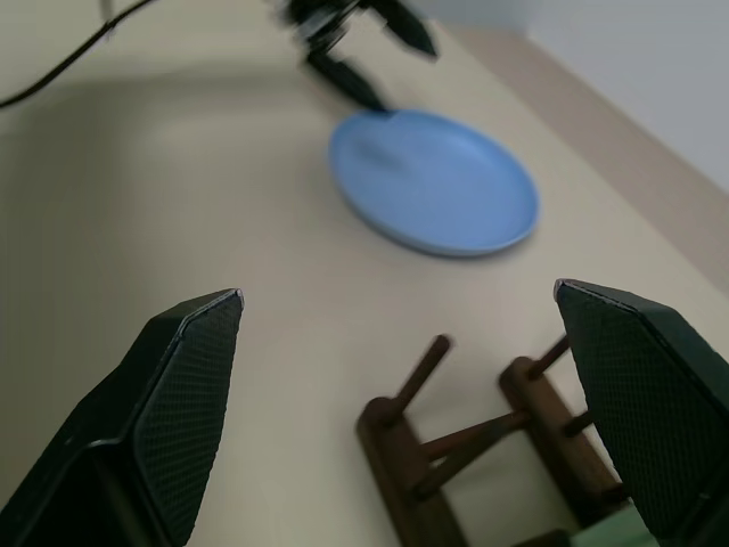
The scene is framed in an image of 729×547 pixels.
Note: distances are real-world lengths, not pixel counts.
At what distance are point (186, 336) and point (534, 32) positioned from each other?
0.877 m

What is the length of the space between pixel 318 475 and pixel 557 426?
0.143 metres

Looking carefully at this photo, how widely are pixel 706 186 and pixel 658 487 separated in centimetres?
67.1

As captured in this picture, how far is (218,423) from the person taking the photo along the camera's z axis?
0.086 m

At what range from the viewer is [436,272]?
1.137 feet

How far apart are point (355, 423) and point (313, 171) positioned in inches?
8.81

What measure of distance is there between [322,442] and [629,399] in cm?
19.5

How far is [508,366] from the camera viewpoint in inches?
11.45

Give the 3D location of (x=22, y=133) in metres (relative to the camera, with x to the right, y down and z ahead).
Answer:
(-0.258, -0.107, 0.341)

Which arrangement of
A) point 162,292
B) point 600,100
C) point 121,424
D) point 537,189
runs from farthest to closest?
1. point 600,100
2. point 537,189
3. point 162,292
4. point 121,424

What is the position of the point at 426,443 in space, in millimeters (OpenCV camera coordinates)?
(37, 93, 245)

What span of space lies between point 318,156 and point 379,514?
0.294 m

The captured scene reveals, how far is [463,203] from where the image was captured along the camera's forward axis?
1.351 feet

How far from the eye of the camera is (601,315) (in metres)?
0.084

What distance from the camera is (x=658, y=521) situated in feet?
0.228

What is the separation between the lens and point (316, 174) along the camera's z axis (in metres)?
0.390

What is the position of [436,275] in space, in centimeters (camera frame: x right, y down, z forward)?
(6.0, 0.2, 34.6)

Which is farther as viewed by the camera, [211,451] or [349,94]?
[349,94]

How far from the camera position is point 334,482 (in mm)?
233

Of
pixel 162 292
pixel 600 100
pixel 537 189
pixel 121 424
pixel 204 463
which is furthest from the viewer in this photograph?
pixel 600 100

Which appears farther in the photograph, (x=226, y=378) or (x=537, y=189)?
(x=537, y=189)

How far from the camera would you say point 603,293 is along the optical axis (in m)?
0.086

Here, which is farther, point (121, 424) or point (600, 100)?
point (600, 100)
